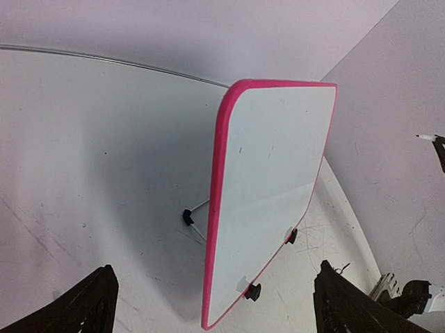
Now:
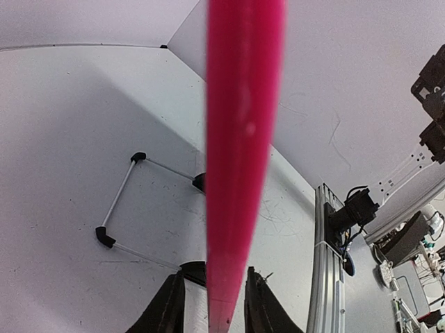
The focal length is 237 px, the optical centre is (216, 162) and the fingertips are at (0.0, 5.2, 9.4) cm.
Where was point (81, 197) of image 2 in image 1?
[185, 187]
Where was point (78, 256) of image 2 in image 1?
[164, 219]
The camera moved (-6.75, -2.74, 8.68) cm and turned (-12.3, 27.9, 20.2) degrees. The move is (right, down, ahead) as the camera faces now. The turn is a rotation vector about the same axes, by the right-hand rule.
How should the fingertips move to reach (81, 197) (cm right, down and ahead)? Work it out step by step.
In image 1: (185, 187)
Lens distortion: too large to triangulate
Estimated depth ≈ 23.9 cm
Right of the camera ≈ -15.4 cm
Down from the camera ≈ 4.0 cm
Offset = (right, down, depth) - fingertips = (-15.4, 4.0, 23.9) - (0.0, 5.2, 9.4) = (-15.4, -1.2, 14.5) cm
Would the fingertips close on that exact spot? no
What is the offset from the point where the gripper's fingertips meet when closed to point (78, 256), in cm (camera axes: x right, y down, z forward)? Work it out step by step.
In image 1: (164, 219)
Lens distortion: too large to triangulate
Estimated depth ≈ 19.4 cm
Right of the camera ≈ -13.7 cm
Down from the camera ≈ 9.3 cm
Offset = (right, down, depth) - fingertips = (-13.7, 9.3, 19.4) - (0.0, 5.2, 9.4) = (-13.7, 4.1, 10.0) cm
Would the fingertips close on that exact spot? no
